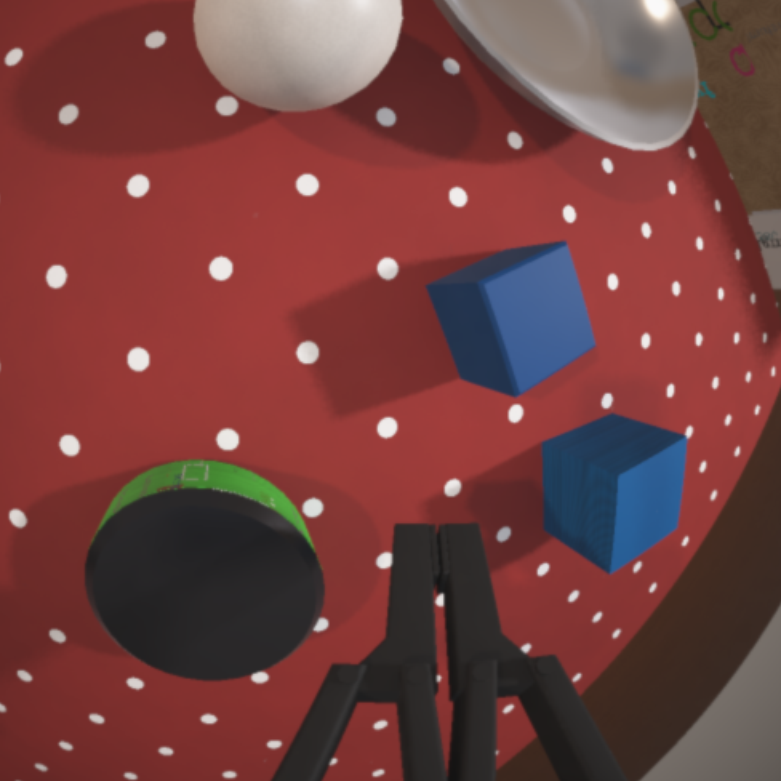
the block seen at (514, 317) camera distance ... 14.1 centimetres
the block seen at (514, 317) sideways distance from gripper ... right by 2.6 centimetres
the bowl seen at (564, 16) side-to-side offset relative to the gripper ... right by 8.0 centimetres
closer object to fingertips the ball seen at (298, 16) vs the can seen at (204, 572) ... the can
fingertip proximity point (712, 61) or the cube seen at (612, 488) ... the cube seen at (612, 488)
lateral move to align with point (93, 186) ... left by 12.0 centimetres
